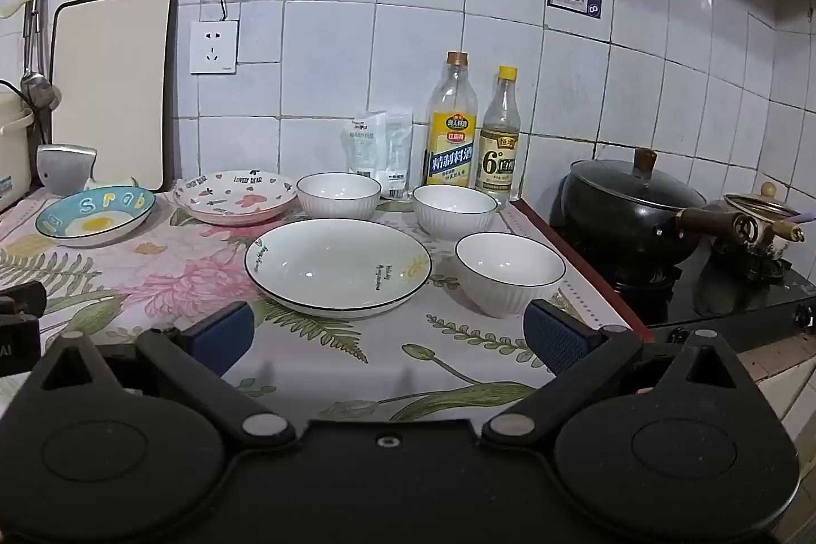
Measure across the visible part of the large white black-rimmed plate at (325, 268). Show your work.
Real size ≈ 19.4 cm
Edge pixels: (244, 263), (430, 273)
Size in the image = √((430 − 244)² + (273 − 263)²) = 186 px
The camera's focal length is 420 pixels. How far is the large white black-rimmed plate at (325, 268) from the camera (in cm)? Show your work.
Distance from the camera = focal length × real size ÷ size in the image = 420 × 19.4 ÷ 186 = 43.8 cm
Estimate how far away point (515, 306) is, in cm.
37.7
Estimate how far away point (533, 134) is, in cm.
73.6
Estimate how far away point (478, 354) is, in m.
0.356
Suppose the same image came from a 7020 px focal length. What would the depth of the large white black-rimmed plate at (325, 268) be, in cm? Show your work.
Distance from the camera = focal length × real size ÷ size in the image = 7020 × 19.4 ÷ 186 = 732.2 cm
